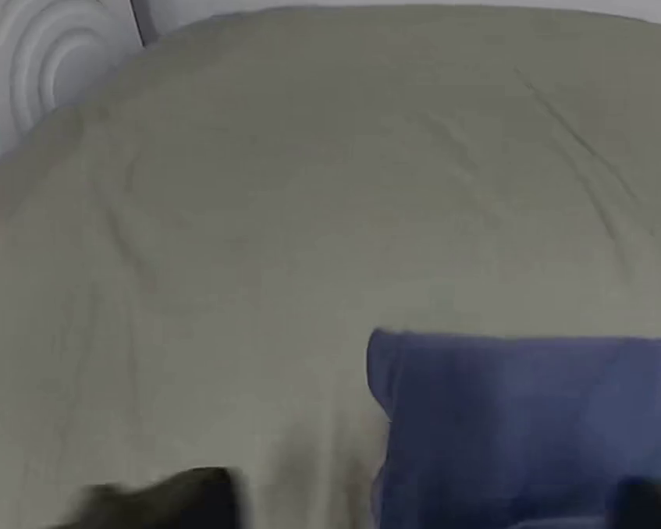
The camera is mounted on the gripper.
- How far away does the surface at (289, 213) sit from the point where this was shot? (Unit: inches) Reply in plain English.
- From the viewpoint of this photo, the surface at (289, 213) is 13 inches away.
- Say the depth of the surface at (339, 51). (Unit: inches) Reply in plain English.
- Looking through the camera, the surface at (339, 51) is about 24 inches away.
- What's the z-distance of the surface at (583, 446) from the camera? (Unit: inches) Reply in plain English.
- From the lens, the surface at (583, 446) is about 5 inches away.
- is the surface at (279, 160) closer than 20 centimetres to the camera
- no
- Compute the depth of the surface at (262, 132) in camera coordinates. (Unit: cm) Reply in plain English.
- The surface at (262, 132) has a depth from the camera of 44 centimetres.
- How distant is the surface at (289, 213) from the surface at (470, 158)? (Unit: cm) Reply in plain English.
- The segment joining the surface at (470, 158) and the surface at (289, 213) has a length of 15 centimetres.
